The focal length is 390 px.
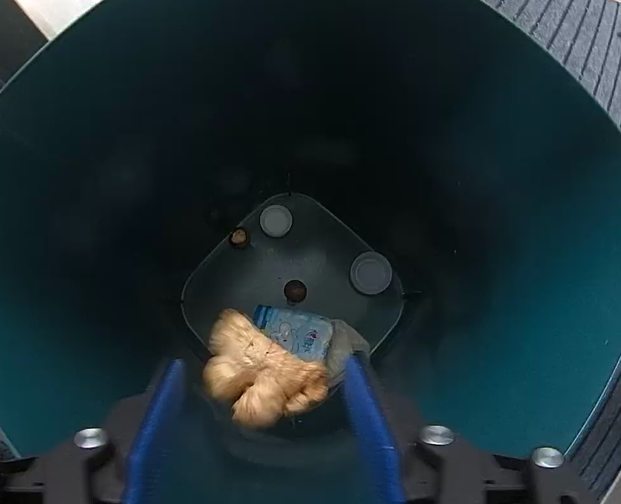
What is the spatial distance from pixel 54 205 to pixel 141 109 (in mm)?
64

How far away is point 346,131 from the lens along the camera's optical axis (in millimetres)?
255

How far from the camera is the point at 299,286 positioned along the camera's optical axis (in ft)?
1.191

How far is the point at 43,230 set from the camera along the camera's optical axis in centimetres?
15.6

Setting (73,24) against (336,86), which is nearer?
(73,24)

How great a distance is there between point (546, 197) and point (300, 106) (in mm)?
165

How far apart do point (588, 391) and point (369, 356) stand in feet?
0.861

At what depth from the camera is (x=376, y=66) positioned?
184 mm

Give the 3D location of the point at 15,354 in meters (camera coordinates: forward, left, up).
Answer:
(0.113, 0.110, -0.039)

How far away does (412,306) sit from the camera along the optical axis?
1.153 ft

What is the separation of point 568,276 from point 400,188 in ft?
0.479

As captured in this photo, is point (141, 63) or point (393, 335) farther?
point (393, 335)

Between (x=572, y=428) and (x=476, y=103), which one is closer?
(x=572, y=428)

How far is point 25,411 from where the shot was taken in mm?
97

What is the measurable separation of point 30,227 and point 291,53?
0.537ft

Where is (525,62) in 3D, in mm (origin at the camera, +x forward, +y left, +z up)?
(124, -86, 73)

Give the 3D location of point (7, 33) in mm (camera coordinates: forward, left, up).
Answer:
(140, 159, 122)

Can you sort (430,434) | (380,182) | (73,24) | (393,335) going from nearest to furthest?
(430,434), (73,24), (380,182), (393,335)

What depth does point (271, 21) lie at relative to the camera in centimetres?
17.5

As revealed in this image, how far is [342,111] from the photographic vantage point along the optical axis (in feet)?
0.778

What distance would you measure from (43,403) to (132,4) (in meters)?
0.158

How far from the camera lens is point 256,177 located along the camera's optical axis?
1.154 ft

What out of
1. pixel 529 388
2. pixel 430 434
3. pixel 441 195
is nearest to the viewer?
pixel 430 434
